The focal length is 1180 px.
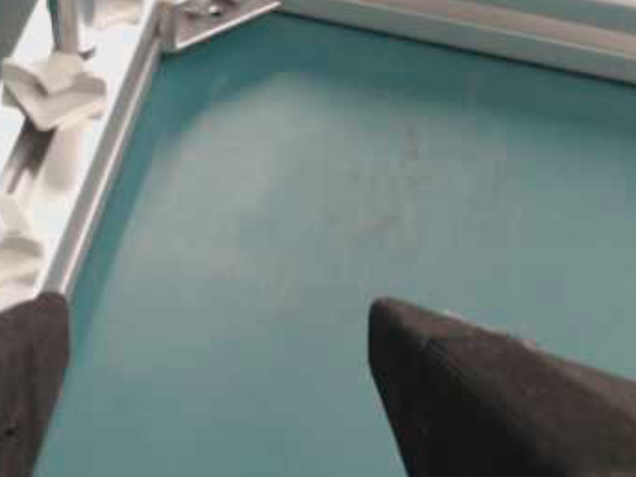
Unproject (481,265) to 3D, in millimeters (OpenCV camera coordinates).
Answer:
(38, 6, 282)

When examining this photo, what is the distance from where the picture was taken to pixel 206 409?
0.820ft

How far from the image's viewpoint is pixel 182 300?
0.265m

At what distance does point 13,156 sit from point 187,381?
0.062 meters

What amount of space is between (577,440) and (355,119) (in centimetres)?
20.8

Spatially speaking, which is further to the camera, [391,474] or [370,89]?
[370,89]

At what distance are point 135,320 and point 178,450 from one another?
0.108 ft

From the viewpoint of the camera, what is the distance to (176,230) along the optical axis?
276 millimetres

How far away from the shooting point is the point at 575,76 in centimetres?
32.3

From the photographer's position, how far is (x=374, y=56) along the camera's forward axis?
12.49 inches

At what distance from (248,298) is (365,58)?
0.083 m

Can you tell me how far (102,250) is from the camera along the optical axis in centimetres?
27.0

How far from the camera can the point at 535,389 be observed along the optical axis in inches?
4.62

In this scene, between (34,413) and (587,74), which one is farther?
(587,74)

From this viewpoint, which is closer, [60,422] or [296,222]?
[60,422]

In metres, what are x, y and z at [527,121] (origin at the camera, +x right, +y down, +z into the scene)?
(0.054, -0.030, 0.311)

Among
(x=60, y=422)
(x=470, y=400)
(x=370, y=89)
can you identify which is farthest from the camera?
(x=370, y=89)

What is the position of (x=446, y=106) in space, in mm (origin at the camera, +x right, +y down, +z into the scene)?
(33, -34, 311)

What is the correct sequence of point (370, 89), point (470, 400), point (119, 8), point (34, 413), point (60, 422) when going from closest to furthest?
1. point (470, 400)
2. point (34, 413)
3. point (60, 422)
4. point (119, 8)
5. point (370, 89)

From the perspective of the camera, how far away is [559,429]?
0.345 feet

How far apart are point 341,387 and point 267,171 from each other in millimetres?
61

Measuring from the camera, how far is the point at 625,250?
11.46 inches

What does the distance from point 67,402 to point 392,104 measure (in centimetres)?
11.8
